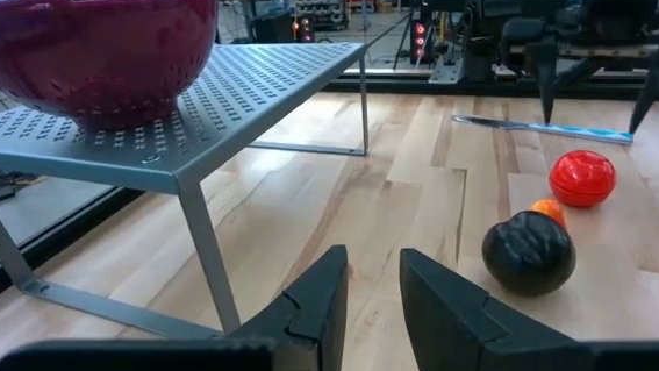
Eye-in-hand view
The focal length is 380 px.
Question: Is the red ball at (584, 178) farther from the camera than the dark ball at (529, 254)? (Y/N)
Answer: Y

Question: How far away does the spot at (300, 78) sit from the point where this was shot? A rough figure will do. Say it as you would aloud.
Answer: thirty-one centimetres

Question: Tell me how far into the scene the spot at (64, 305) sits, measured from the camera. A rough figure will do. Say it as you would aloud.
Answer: thirty centimetres

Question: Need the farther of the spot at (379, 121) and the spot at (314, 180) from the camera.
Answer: the spot at (379, 121)

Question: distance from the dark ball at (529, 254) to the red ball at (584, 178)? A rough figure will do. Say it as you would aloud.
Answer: fifteen centimetres

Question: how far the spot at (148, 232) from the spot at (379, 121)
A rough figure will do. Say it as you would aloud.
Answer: thirty-six centimetres

